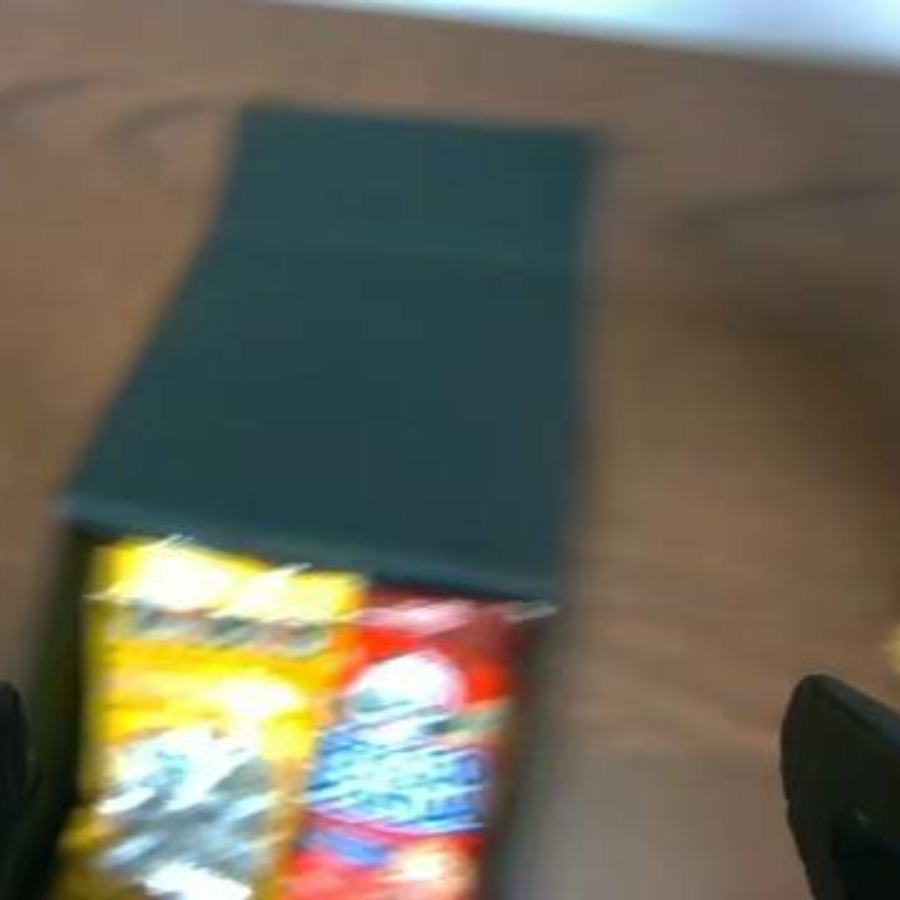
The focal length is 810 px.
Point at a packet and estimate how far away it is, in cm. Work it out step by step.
Pixel: (411, 748)
Edges: (324, 736), (493, 772)
Size in the image = sqrt((493 - 324)**2 + (772 - 736)**2) = 173 px
True size ~ 6.0 cm
Depth = focal length * true size / size in the image = 810 * 6.0 / 173 = 28.1 cm
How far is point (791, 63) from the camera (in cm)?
41.0
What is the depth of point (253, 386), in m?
0.353
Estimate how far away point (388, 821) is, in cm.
27.1
